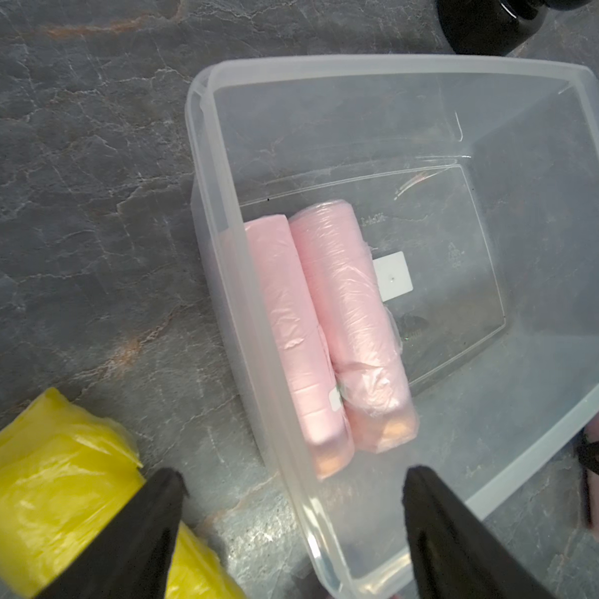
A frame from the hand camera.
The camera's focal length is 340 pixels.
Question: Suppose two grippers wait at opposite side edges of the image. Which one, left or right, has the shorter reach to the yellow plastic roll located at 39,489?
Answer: left

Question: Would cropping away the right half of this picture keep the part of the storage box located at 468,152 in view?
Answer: no

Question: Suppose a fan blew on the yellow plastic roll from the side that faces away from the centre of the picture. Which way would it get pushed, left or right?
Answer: right

